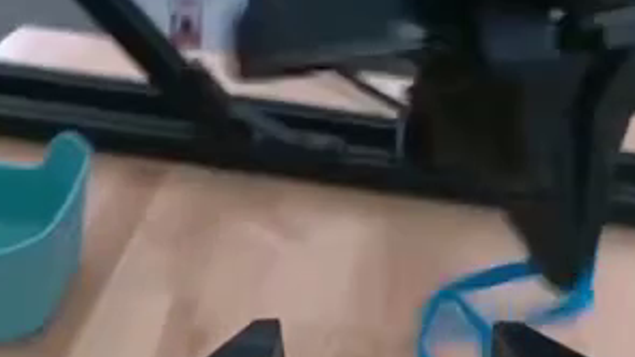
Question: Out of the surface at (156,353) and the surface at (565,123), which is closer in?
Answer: surface at (565,123)

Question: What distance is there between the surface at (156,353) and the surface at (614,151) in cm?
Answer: 20.8

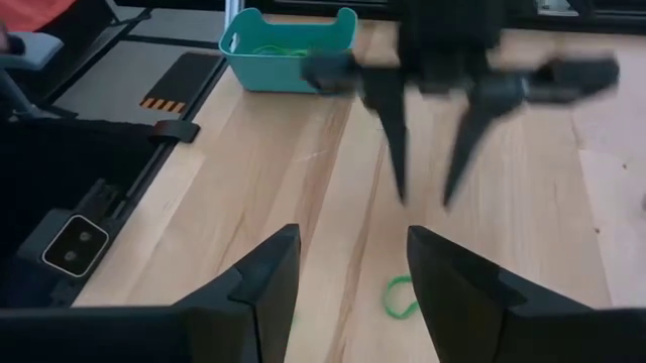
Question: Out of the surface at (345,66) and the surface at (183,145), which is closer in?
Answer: surface at (345,66)

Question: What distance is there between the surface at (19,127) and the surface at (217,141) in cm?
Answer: 55.5

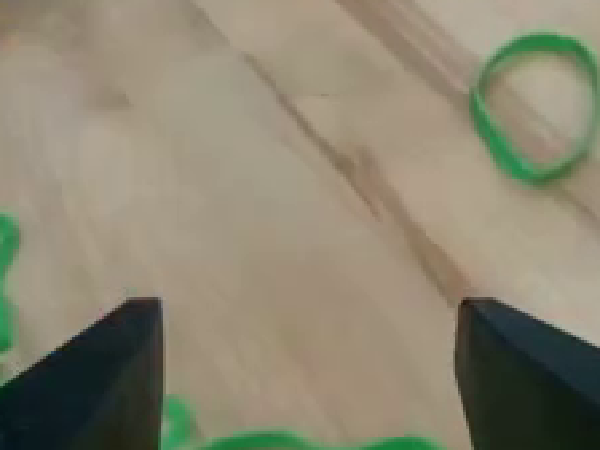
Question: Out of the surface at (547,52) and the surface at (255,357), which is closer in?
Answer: surface at (255,357)

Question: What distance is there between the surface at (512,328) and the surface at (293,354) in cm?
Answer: 14.8

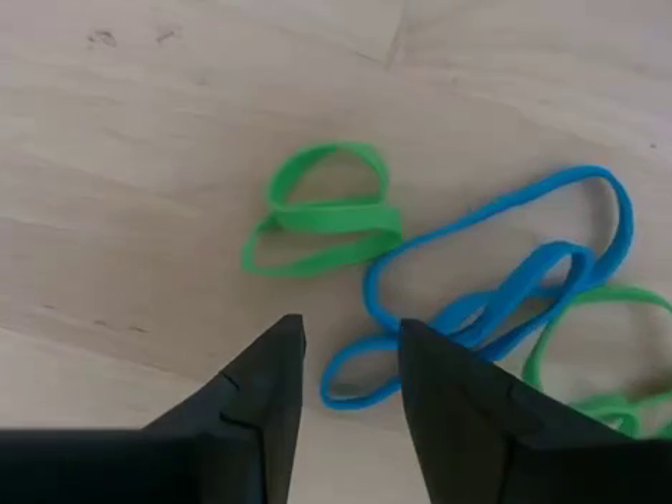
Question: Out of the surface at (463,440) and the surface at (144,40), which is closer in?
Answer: surface at (463,440)

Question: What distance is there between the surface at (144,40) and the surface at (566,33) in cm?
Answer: 10.5

